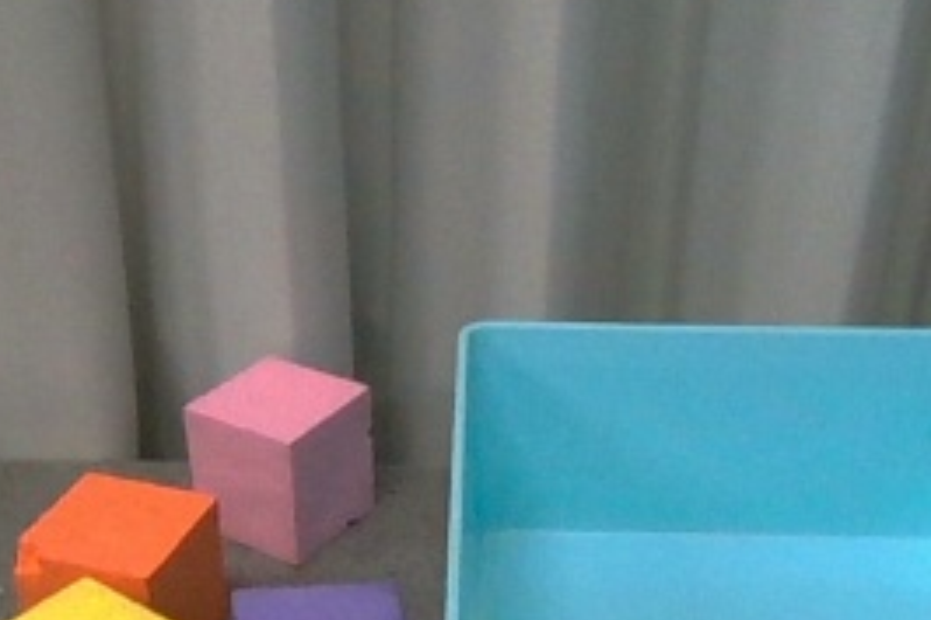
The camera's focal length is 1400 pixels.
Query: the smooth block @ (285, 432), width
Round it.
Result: Looks like 8 centimetres.
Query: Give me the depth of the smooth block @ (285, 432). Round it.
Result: Depth: 59 centimetres.
